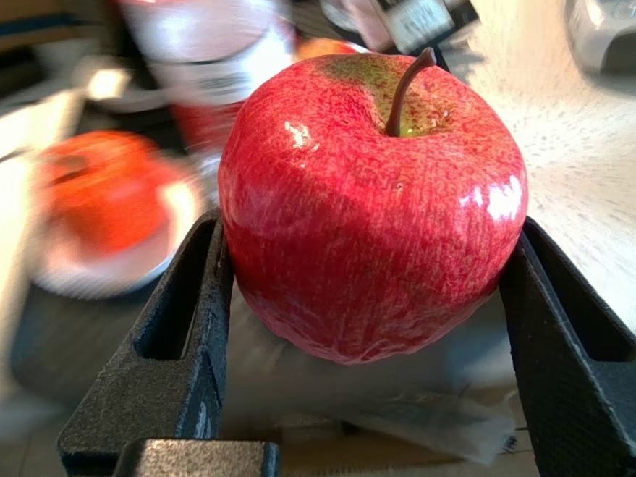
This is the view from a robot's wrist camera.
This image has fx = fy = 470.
Prompt: Does the spot at pixel column 537, row 56 sit beyond the 30 in mark from the camera?
Response: no

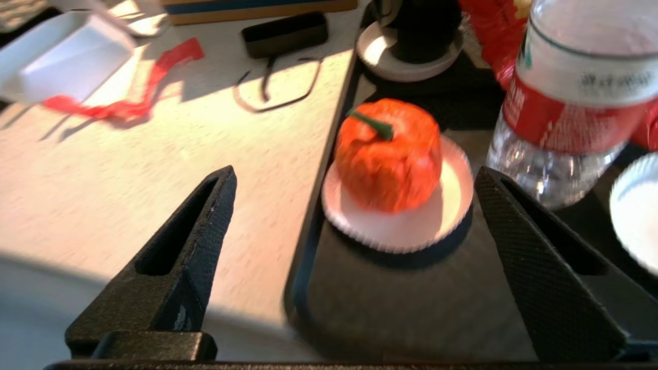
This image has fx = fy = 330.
Prompt: Does the spot at pixel column 151, row 120 sit beyond the 9 in mark from the camera?
Response: yes

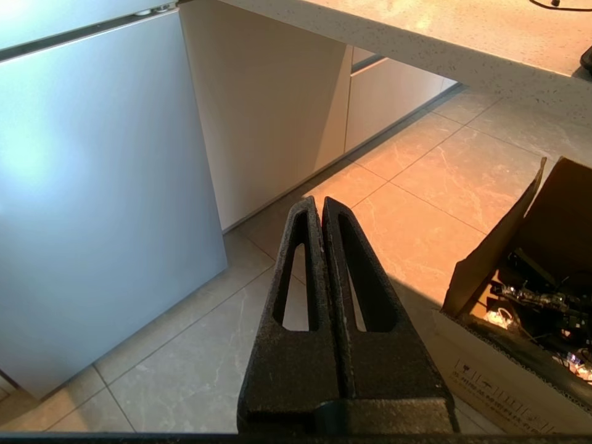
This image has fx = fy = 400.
Prompt: Does the spot at pixel column 214, row 303 sit beyond the 30 in mark from the camera?
Response: yes

